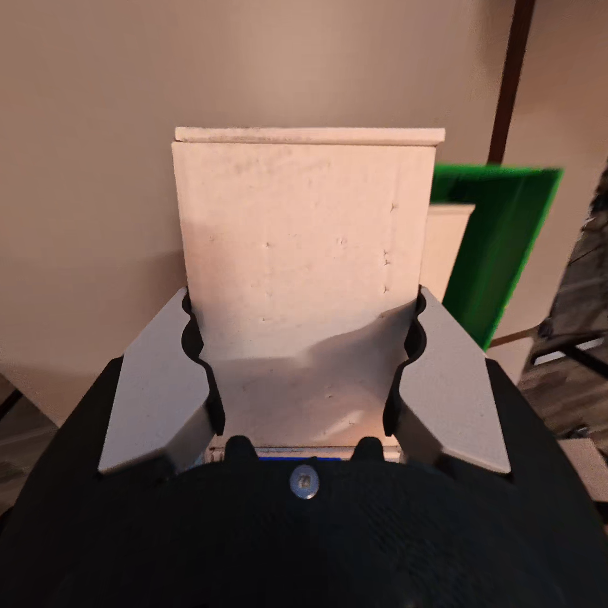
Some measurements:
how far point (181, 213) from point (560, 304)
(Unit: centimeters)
212.9 centimeters

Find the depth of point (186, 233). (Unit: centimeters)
10.6 centimeters

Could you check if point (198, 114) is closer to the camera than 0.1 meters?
no

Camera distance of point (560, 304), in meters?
1.524 meters

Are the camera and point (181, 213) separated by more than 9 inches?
no

